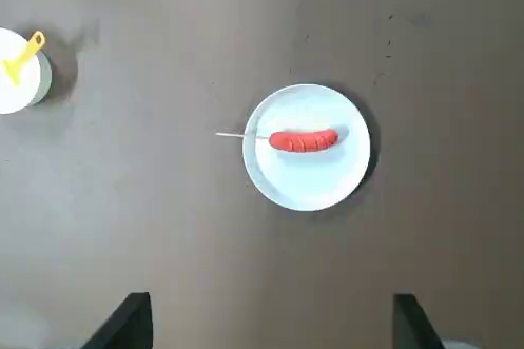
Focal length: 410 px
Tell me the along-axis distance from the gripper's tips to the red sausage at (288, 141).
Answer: 42.7 centimeters
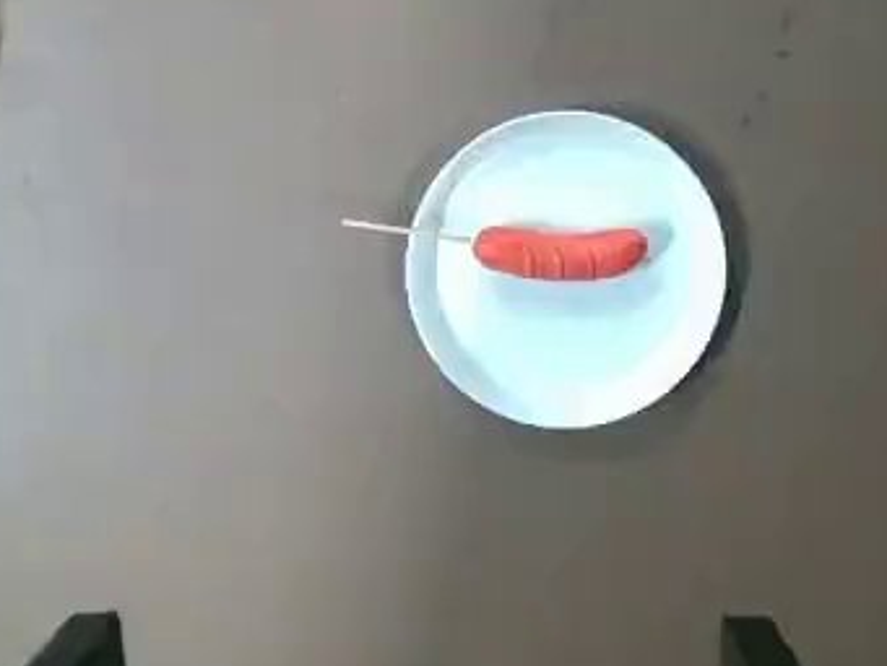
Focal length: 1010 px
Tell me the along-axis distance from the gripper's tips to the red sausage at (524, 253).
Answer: 41.7 centimeters
